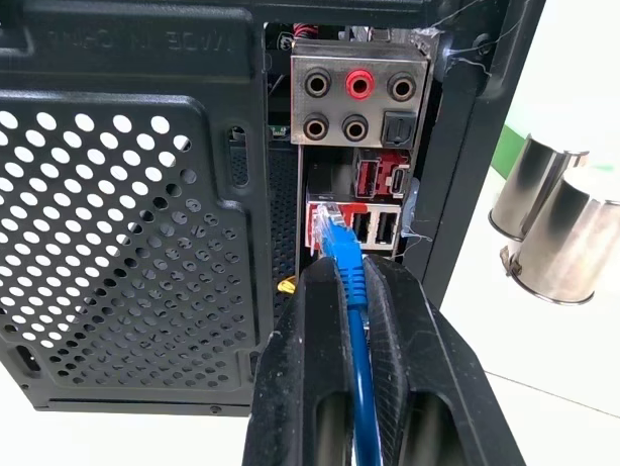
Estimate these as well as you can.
**Question:** Distance of the point at (329, 148) from the lens? Reply in plain English.
**Answer:** Seen from the camera, the point at (329, 148) lies at a depth of 14.5 cm.

**Question:** Need depth of the black computer tower at (122, 192) from the camera. Reply in plain English.
**Answer:** From the viewpoint of this photo, the black computer tower at (122, 192) is 13.2 cm away.

**Question:** I'm wondering how far the black computer tower at (122, 192) is from the point at (329, 148). Reply in plain English.
**Answer:** The vector from the point at (329, 148) to the black computer tower at (122, 192) has a length of 7.3 cm.

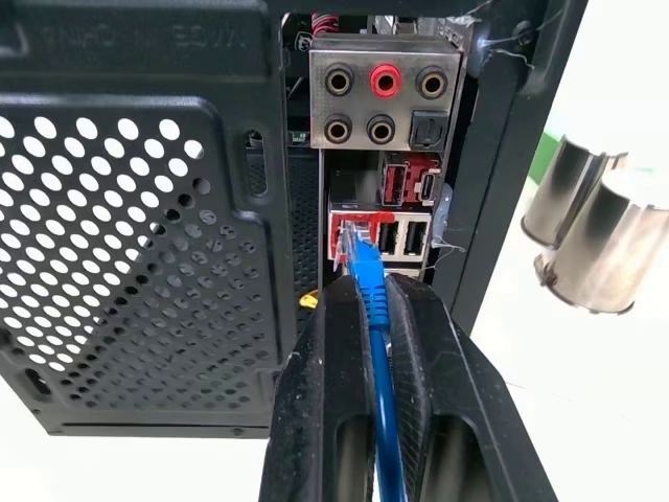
**Question:** Distance of the port at (344, 225) from the lens? Reply in plain English.
**Answer:** Seen from the camera, the port at (344, 225) lies at a depth of 13.5 cm.

**Question:** Need depth of the point at (159, 211) from the camera. Reply in plain English.
**Answer:** From the viewpoint of this photo, the point at (159, 211) is 12.8 cm away.

**Question:** I'm wondering how far the point at (82, 324) is from the port at (344, 225). Reply in plain English.
**Answer:** The vector from the port at (344, 225) to the point at (82, 324) has a length of 11.0 cm.

